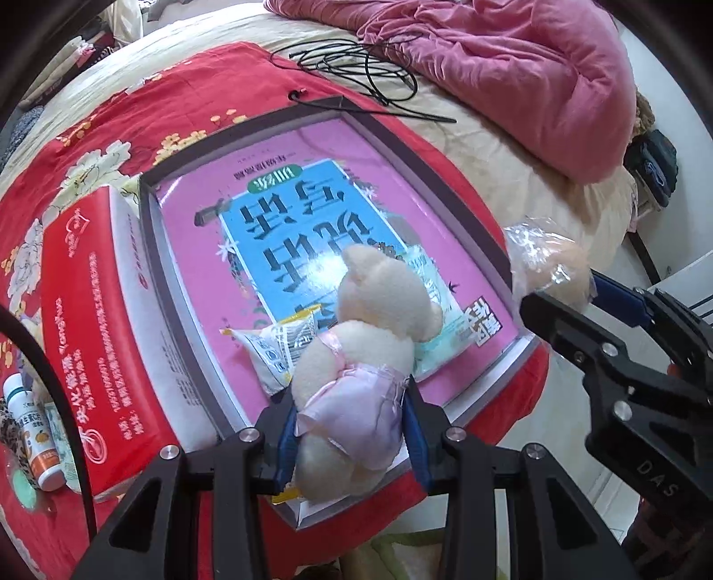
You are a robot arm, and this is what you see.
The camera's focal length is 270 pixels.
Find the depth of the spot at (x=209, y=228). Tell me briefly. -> I'd estimate 19.1 cm.
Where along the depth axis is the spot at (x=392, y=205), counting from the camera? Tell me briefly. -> It's 21.8 cm away.
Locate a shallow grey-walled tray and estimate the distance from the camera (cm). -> (x=403, y=147), 21.2 cm
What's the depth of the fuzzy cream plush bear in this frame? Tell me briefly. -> About 10.1 cm from the camera.
